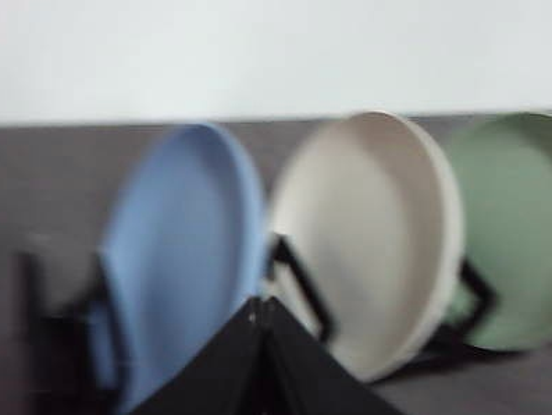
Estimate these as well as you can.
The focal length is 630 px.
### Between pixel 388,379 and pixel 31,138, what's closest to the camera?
pixel 388,379

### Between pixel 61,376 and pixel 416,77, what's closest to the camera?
pixel 61,376

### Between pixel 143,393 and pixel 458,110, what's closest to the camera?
pixel 143,393

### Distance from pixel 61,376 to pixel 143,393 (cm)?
5.9 centimetres

